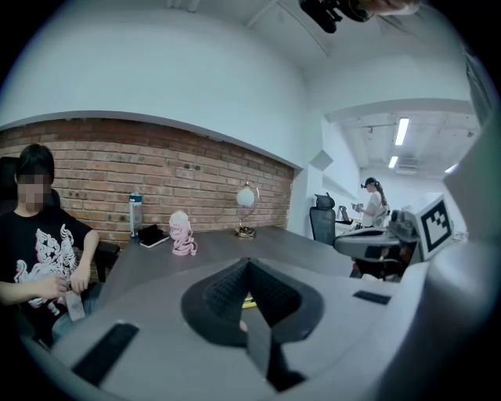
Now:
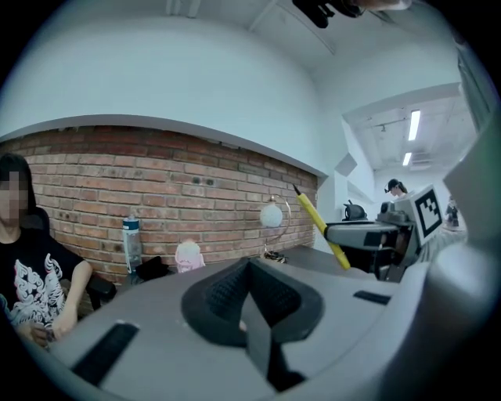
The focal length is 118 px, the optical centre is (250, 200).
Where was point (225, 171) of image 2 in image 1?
[210, 159]
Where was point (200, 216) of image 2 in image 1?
[188, 194]
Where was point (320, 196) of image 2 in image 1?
[295, 186]
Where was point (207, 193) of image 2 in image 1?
[195, 177]
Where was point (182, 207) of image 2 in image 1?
[175, 186]
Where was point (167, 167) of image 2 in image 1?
[164, 154]
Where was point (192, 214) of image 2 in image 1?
[183, 193]
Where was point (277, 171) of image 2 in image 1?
[255, 161]
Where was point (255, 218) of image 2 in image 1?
[233, 198]
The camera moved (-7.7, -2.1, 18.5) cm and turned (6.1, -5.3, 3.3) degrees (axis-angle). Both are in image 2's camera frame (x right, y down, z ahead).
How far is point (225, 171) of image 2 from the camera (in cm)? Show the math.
Match in image 1: (210, 159)
Lens distortion: small
With the camera's turn undone = (210, 159) rotated by (-6.1, 5.3, -3.3) degrees = (221, 175)
Disparity in x = 221 - 225 = -4 px, too small to triangulate
Estimated depth ~ 65.1 cm
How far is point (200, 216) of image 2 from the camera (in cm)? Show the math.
Match in image 1: (188, 194)
Lens distortion: small
With the camera's turn undone = (188, 194) rotated by (-6.1, 5.3, -3.3) degrees = (201, 210)
Disparity in y = 210 - 216 = -6 px, too small to triangulate
Estimated depth ~ 57.3 cm
